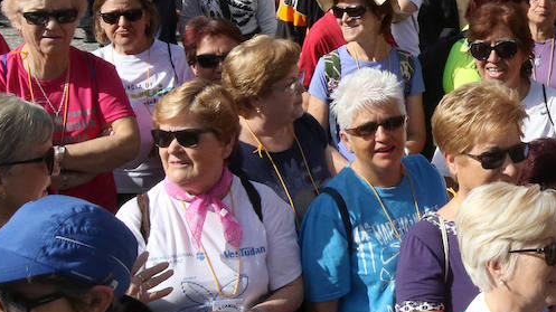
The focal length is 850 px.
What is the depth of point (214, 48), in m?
3.990
